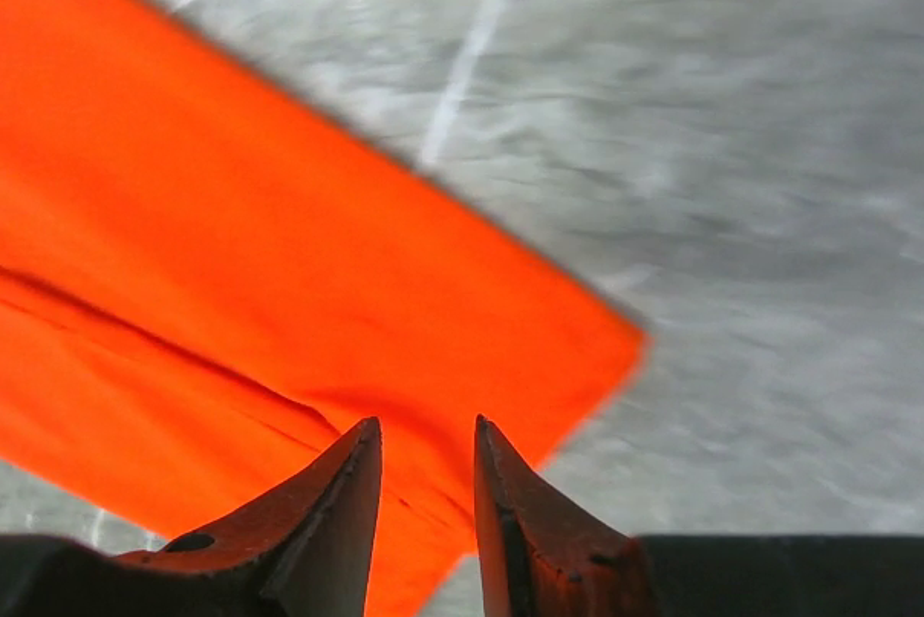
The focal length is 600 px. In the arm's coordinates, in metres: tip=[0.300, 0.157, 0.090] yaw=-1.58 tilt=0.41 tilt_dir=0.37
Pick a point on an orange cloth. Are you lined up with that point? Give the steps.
Orange cloth: pixel (198, 280)
Where the gripper would land: (469, 303)
Gap right in the image ≈ -0.101 m
Gap up in the image ≈ 0.005 m
Image right, in the arm's axes = (cos(yaw), sin(yaw)) = (cos(-1.58), sin(-1.58)) = (-0.009, -1.000)
Image up, in the arm's axes = (-sin(yaw), cos(yaw)) = (1.000, -0.009)
Move = gap right * image right + gap up * image up = -0.101 * (-0.009, -1.000) + 0.005 * (1.000, -0.009) = (0.006, 0.101) m
New position = tip + move = (0.300, 0.157) + (0.006, 0.101) = (0.306, 0.258) m
Distance to move = sqrt(0.006^2 + 0.101^2) = 0.101 m
Lined up (within 0.02 m)? 0.101 >= 0.02, so no
